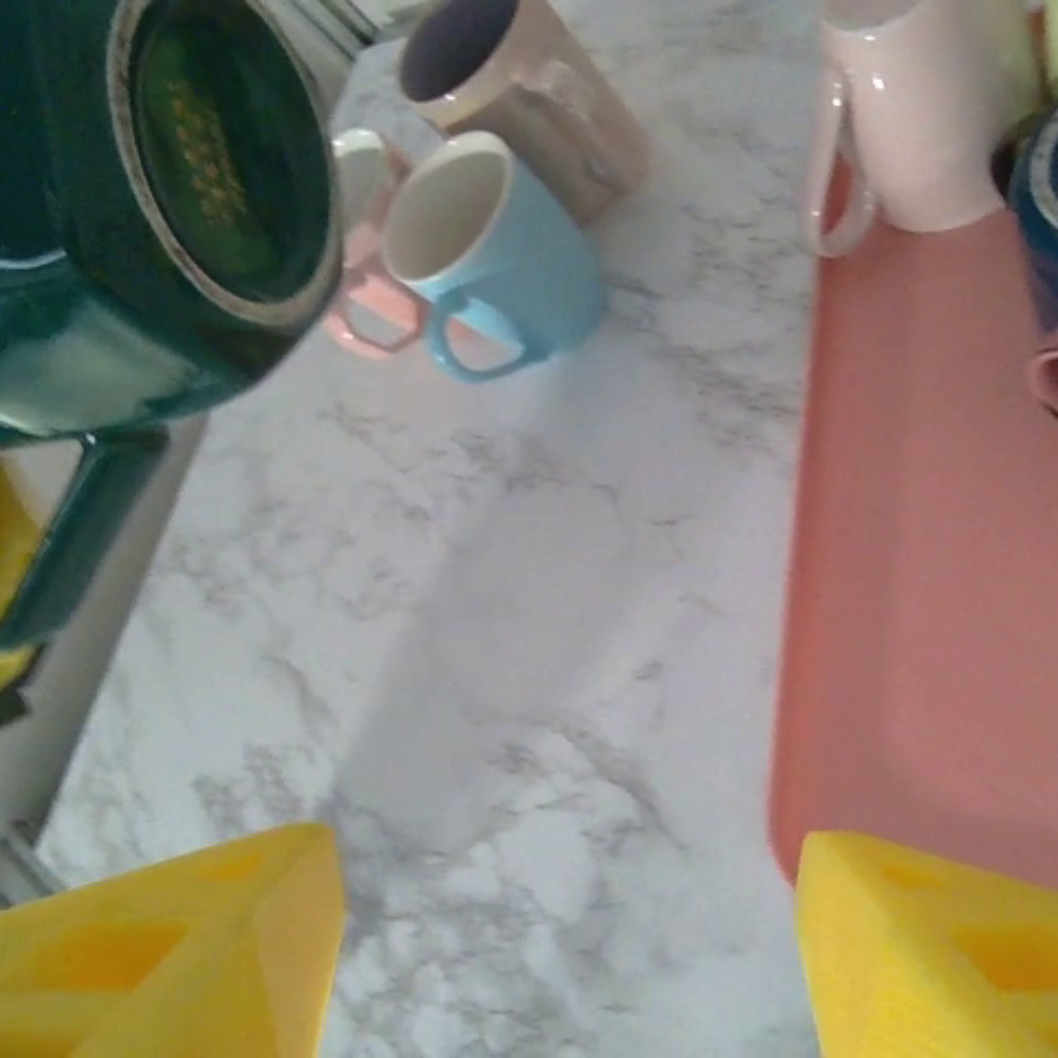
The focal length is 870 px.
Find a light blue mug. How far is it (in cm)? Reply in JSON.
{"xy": [488, 225], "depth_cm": 39.3}
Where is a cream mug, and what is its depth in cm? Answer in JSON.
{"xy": [929, 82], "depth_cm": 31.0}
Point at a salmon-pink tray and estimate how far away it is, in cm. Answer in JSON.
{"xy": [992, 706], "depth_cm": 30.7}
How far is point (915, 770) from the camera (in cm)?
31.5
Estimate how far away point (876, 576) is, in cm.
34.5
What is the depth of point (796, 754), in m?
0.340
